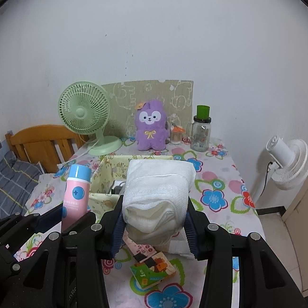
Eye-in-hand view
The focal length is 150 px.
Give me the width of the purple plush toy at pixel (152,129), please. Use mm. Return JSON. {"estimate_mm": 128}
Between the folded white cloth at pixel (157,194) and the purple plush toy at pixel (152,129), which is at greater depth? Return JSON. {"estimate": "purple plush toy"}
